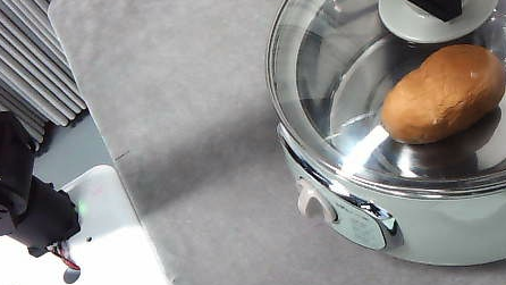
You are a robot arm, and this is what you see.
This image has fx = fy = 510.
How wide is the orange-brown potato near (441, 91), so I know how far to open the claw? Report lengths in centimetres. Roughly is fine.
~6 cm
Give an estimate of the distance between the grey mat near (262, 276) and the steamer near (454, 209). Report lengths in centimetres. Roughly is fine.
~20 cm
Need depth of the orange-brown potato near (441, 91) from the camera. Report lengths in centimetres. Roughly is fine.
~36 cm
